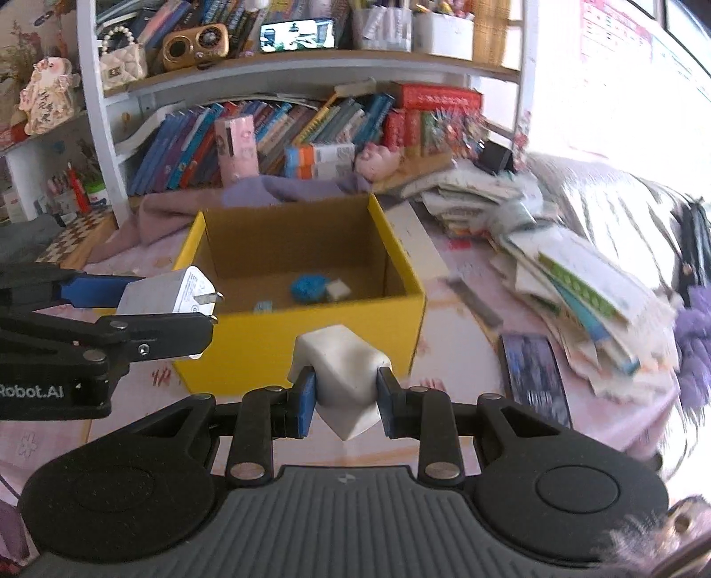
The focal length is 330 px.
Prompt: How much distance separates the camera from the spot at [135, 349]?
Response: 4.0 in

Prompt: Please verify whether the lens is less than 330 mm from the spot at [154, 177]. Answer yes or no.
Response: no

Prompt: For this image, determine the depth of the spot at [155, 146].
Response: 25.5 in

